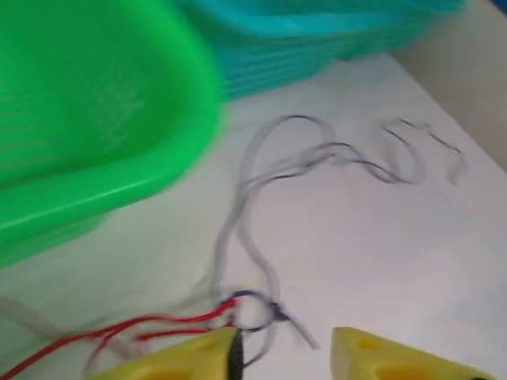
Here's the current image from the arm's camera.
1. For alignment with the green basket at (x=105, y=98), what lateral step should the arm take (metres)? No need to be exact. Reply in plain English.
The TCP must translate sideways to align with the green basket at (x=105, y=98), by 0.10 m to the left.
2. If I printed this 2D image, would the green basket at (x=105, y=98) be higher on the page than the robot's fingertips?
Yes.
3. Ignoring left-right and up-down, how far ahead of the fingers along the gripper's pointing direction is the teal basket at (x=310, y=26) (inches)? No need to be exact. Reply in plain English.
To be level with the teal basket at (x=310, y=26), the gripper must still advance 7 in.
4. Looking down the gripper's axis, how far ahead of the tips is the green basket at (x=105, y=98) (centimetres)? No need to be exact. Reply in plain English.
Measured along the approach axis, the fingertips are short of the green basket at (x=105, y=98) by 13 cm.
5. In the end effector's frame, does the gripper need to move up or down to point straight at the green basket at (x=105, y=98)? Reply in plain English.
In the gripper's frame, the vertical direction toward the green basket at (x=105, y=98) is up.
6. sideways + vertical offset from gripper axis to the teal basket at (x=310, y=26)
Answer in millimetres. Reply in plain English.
The in-plane displacement from the gripper axis to the teal basket at (x=310, y=26) amounts to 16 mm to the right and 83 mm up.
